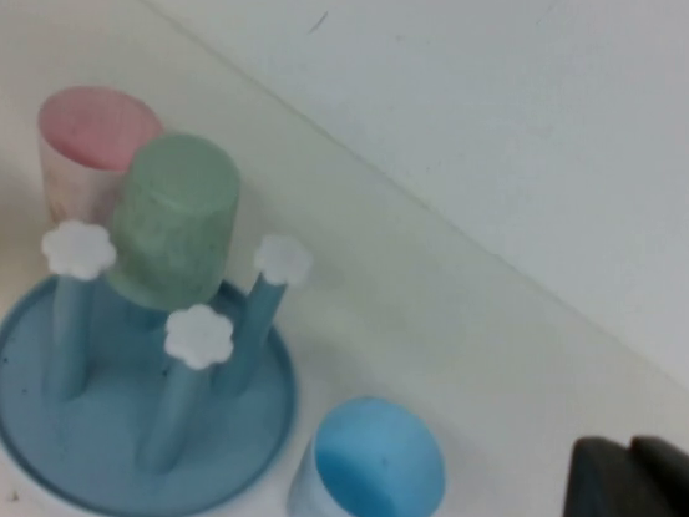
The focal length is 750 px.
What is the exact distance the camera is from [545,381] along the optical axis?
0.60 m

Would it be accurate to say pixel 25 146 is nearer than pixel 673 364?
Yes

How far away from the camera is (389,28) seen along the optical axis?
59.9 cm

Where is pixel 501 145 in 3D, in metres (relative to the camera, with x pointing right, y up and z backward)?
(0.125, 0.090, -0.613)

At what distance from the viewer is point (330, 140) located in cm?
68.7

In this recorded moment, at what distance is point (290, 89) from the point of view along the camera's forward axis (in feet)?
2.24

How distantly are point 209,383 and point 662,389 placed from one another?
38.9 centimetres

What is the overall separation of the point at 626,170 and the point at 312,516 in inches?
13.71

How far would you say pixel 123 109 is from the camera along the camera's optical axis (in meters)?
0.51

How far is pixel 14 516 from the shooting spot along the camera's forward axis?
1.312 ft

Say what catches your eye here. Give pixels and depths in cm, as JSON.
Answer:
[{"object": "light blue cup", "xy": [370, 475], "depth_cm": 45.9}, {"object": "cup stand", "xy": [91, 449], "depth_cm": 43.4}]

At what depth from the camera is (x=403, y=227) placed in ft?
2.14

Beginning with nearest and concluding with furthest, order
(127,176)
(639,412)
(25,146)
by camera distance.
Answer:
(127,176), (25,146), (639,412)

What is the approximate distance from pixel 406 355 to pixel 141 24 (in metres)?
0.38

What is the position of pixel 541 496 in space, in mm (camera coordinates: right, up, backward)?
(138, -168, -533)

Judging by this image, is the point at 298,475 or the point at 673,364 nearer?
the point at 298,475

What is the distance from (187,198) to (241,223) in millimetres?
199

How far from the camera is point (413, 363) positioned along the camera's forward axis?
0.57 meters
